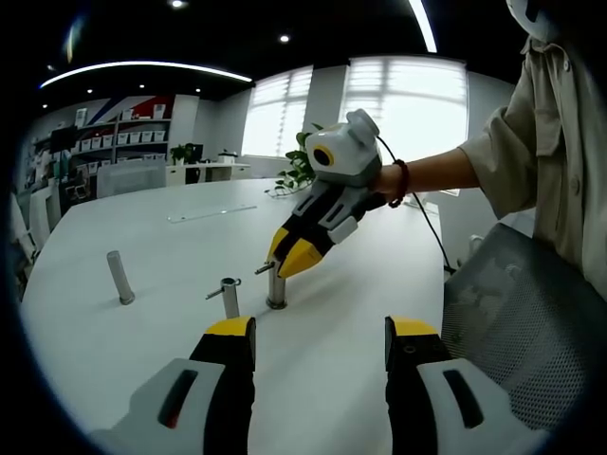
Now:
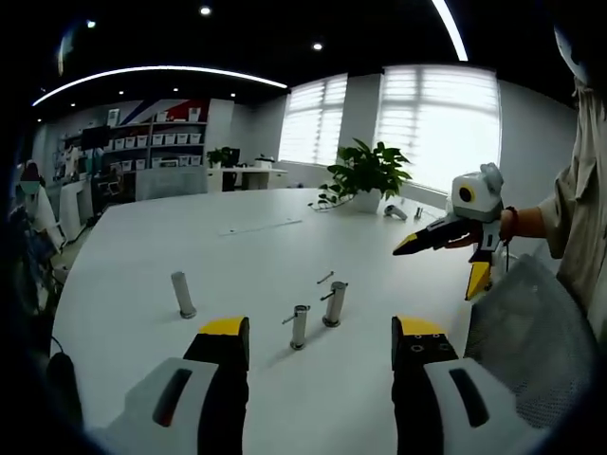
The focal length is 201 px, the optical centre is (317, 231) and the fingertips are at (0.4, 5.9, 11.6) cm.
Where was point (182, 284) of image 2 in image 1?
[119, 267]
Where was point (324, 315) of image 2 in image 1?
[268, 295]
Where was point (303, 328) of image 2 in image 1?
[235, 304]
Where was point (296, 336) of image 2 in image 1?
[229, 312]
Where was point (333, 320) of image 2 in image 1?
[277, 302]
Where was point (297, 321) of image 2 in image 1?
[226, 296]
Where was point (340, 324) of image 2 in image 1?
[286, 306]
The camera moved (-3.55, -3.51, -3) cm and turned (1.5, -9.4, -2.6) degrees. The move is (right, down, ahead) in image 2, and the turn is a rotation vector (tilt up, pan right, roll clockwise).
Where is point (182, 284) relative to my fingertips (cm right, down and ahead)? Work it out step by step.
In image 1: (119, 267)
Lens distortion: too large to triangulate
Depth ≈ 20.4 cm
Right of the camera ≈ -16.9 cm
Down from the camera ≈ 6.7 cm
From the fingertips = (right, down, depth) - fingertips = (-16.9, 6.7, 20.4) - (0.4, 5.9, 11.6) = (-17.3, 0.8, 8.8) cm
Is that point where the fingertips would close? no
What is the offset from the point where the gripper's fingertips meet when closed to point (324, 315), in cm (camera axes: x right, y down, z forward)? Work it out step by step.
In image 1: (268, 295)
Lens distortion: too large to triangulate
Depth ≈ 26.9 cm
Right of the camera ≈ 1.1 cm
Down from the camera ≈ 12.0 cm
From the fingertips = (right, down, depth) - fingertips = (1.1, 12.0, 26.9) - (0.4, 5.9, 11.6) = (0.7, 6.1, 15.3) cm
Is that point where the fingertips would close? no
